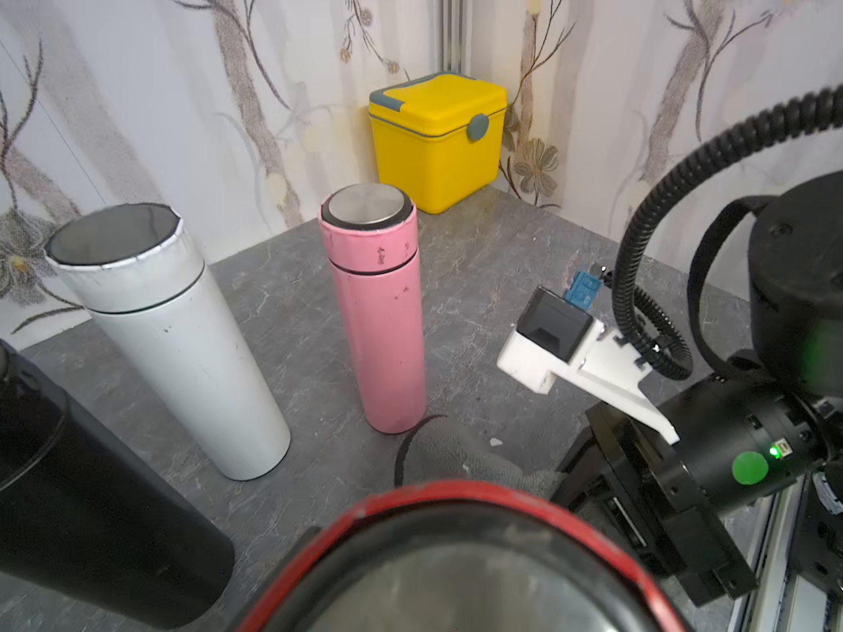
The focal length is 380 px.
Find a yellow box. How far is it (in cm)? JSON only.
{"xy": [439, 116], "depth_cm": 57.7}
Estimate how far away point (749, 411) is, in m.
0.171
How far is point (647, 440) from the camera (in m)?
0.178
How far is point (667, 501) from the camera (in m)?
0.164
